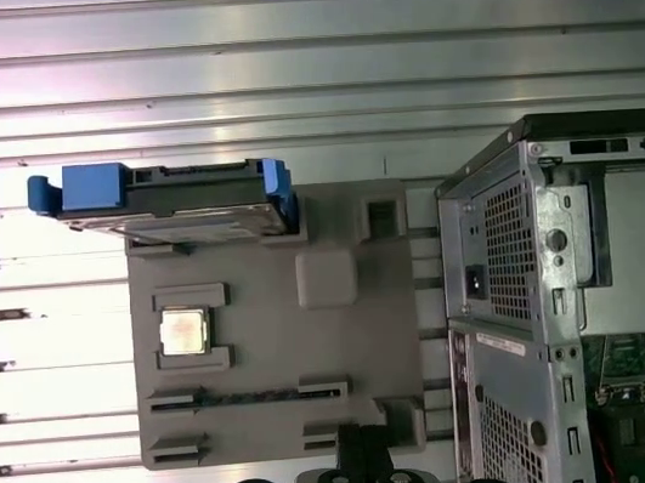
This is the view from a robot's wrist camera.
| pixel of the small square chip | (185, 331) |
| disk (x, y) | (164, 205) |
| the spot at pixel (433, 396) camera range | 37 cm |
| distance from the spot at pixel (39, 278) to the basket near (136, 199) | Not in the image |
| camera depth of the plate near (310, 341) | 37 cm |
